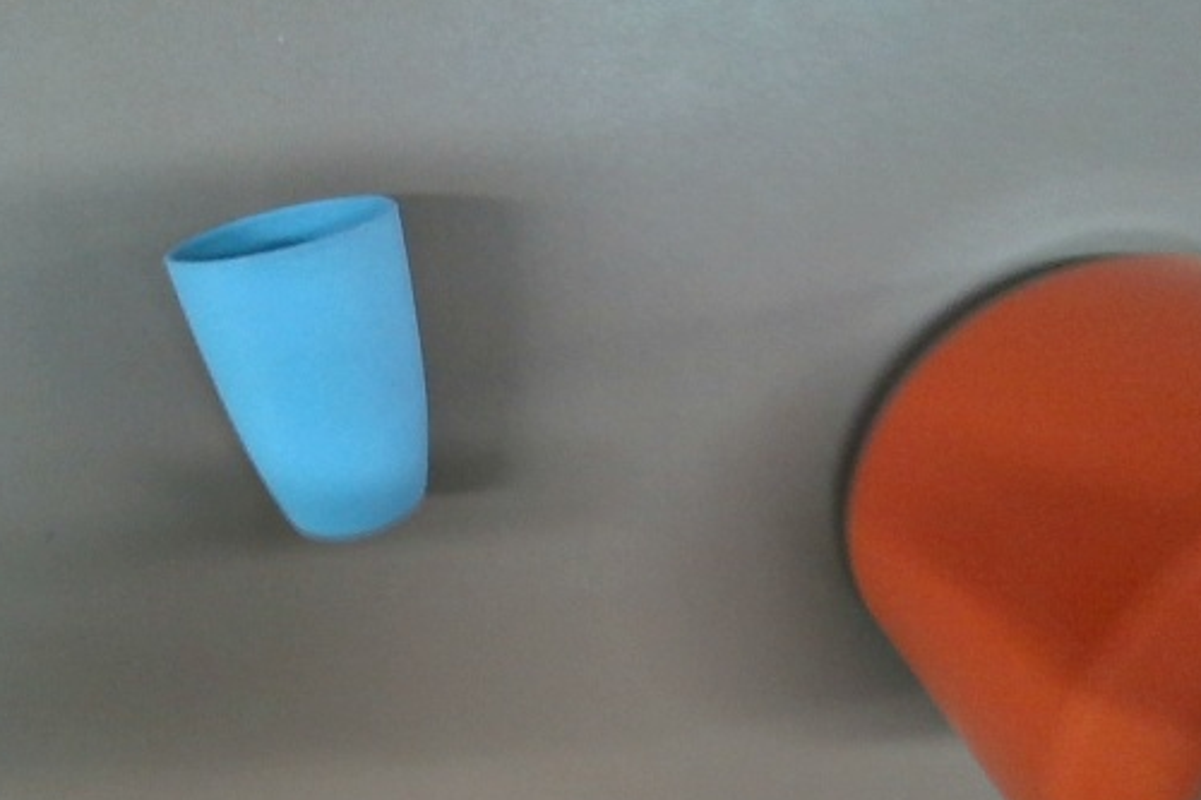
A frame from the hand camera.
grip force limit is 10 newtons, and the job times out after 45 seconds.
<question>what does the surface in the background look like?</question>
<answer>plain and grey</answer>
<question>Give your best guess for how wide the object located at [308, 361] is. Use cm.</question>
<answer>roughly 7.2 cm</answer>
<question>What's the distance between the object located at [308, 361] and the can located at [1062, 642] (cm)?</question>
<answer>roughly 23.0 cm</answer>
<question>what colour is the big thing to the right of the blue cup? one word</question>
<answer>orange</answer>
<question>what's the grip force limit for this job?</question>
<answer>10 newtons</answer>
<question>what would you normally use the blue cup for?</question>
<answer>drinking from</answer>
